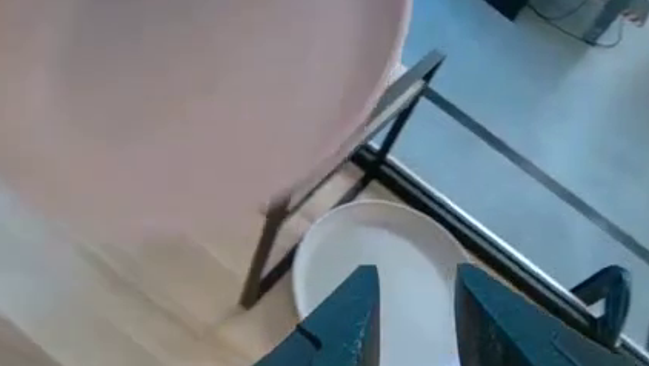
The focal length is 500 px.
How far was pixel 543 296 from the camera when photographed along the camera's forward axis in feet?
1.66

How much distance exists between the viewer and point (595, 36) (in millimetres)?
2780

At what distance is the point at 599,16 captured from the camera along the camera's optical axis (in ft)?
9.37

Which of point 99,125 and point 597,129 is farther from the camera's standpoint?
point 597,129

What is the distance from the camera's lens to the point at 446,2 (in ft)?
8.30

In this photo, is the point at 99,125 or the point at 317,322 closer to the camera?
the point at 317,322

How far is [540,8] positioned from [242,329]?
9.594 feet

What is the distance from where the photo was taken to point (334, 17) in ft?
0.78

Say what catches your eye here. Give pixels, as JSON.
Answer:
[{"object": "pink plate", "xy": [180, 62]}]

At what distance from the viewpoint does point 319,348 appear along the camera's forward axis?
0.07 m

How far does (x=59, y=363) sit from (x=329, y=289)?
8.39 inches

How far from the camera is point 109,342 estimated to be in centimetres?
38.2

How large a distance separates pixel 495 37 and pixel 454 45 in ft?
1.02

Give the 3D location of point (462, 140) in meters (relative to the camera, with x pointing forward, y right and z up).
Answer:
(1.965, 0.555, 0.169)

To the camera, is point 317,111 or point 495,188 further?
point 495,188

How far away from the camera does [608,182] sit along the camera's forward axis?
206.8 cm

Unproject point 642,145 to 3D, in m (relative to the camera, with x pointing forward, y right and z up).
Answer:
(2.307, 1.561, 0.187)

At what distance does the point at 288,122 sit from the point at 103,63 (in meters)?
0.09
